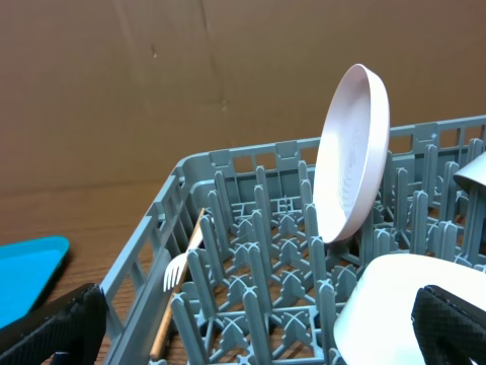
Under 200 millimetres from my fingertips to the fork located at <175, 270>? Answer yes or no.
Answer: no
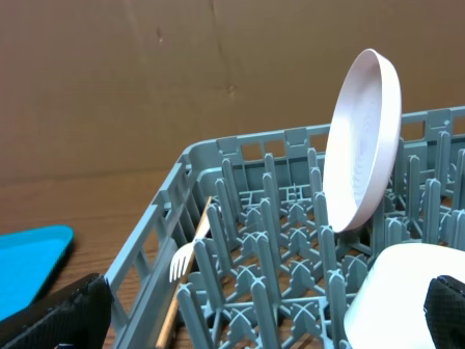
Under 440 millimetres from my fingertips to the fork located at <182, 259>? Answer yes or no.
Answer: yes
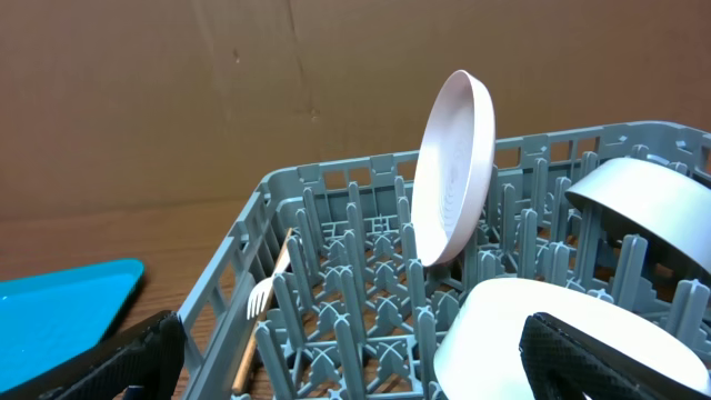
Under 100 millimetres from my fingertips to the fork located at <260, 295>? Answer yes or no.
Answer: no
